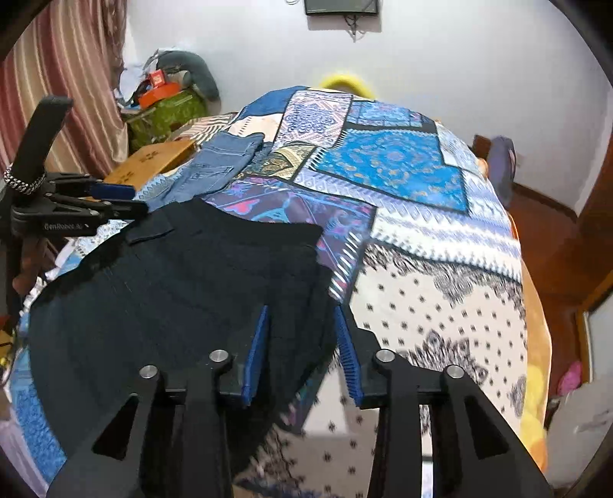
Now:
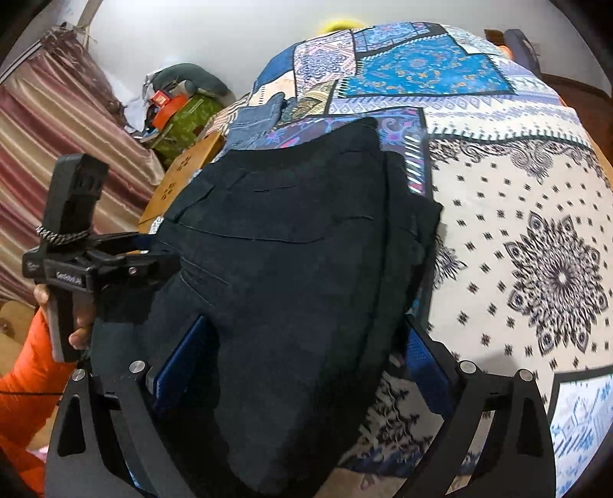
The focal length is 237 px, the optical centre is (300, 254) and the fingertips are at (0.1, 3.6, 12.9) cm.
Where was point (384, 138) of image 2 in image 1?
[331, 228]
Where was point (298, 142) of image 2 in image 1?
[256, 209]
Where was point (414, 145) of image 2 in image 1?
[354, 244]
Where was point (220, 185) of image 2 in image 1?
[178, 231]
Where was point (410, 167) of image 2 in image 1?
[341, 265]
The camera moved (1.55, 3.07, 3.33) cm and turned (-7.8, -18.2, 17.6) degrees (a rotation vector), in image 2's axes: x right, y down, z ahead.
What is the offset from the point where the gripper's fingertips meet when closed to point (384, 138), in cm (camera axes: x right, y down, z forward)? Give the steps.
Same point in image 1: (331, 228)
Lens distortion: too large to triangulate
Depth ≈ 20.8 cm
Right of the camera ≈ 8.5 cm
Down from the camera ≈ -11.7 cm
Offset = (right, down, depth) - fingertips = (8.5, -11.7, 20.8) - (0.1, 3.6, 12.9) = (8.4, -15.3, 7.9) cm
Is that point where the fingertips would close? no
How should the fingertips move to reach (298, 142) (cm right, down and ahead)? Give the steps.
Same point in image 1: (256, 209)
Lens distortion: too large to triangulate
Depth ≈ 23.6 cm
Right of the camera ≈ -0.2 cm
Down from the camera ≈ -12.1 cm
Offset = (right, down, depth) - fingertips = (-0.2, -12.1, 23.6) - (0.1, 3.6, 12.9) = (-0.3, -15.7, 10.7) cm
Is that point where the fingertips would close? no
